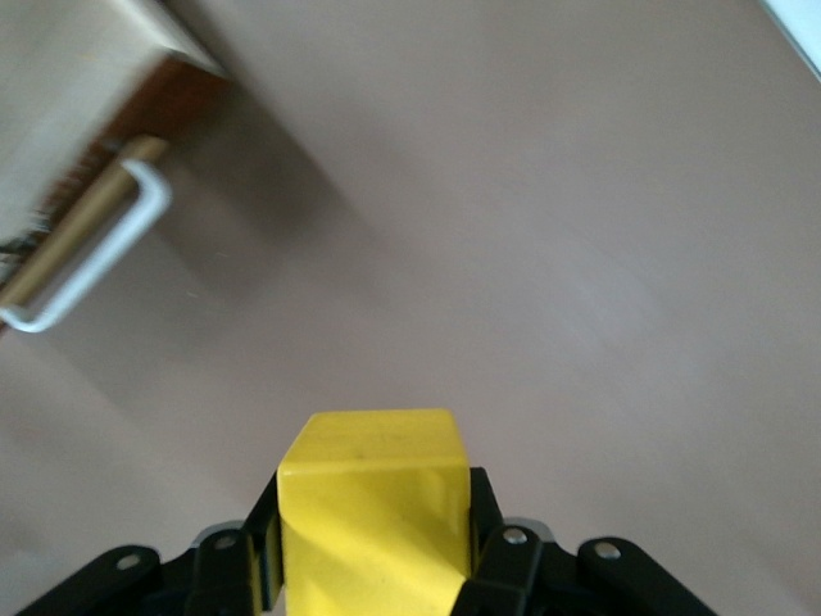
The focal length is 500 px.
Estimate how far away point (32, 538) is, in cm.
61.0
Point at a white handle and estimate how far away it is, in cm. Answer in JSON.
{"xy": [152, 202], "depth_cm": 35.2}
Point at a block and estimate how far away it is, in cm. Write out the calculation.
Position in the image: (372, 481)
Edge pixels: (280, 512), (468, 512)
Size in the image = 468 − 280 = 188 px
True size ≈ 5.0 cm
Distance from the camera = focal length × true size / size in the image = 500 × 5.0 / 188 = 13.3 cm
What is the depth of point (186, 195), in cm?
49.5
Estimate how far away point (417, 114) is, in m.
0.457
